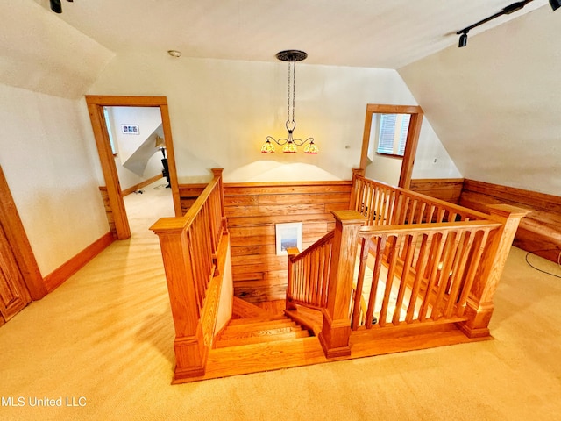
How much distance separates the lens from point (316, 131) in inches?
132

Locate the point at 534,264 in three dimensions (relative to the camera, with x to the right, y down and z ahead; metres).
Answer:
(3.22, 0.68, 2.71)

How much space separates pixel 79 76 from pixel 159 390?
3.29 metres

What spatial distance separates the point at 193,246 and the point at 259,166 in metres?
2.19

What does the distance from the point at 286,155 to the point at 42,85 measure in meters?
2.82

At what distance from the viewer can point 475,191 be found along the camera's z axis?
148 inches

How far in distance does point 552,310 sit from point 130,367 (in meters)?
3.48

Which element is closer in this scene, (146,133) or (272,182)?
(272,182)

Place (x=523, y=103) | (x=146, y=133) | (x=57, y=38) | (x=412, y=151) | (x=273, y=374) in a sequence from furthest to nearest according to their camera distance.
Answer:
(x=146, y=133) → (x=412, y=151) → (x=523, y=103) → (x=57, y=38) → (x=273, y=374)

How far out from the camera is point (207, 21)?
1916mm

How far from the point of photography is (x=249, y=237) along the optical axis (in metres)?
3.58

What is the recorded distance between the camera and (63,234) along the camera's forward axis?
2365 mm

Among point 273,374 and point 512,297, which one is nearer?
point 273,374

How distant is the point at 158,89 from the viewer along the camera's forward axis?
9.34 ft

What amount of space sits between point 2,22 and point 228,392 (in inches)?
116

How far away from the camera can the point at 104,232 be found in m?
3.08

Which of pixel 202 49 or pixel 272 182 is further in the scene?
pixel 272 182

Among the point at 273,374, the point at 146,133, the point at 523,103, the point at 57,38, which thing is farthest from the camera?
the point at 146,133

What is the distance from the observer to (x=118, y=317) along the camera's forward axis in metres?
1.85

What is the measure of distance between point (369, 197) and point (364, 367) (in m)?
2.35

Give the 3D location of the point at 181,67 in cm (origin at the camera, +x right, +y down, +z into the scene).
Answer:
(-132, -190, 282)

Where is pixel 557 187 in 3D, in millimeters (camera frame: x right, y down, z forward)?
(3512, -294, 2695)

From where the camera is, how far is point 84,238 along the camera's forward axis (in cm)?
268
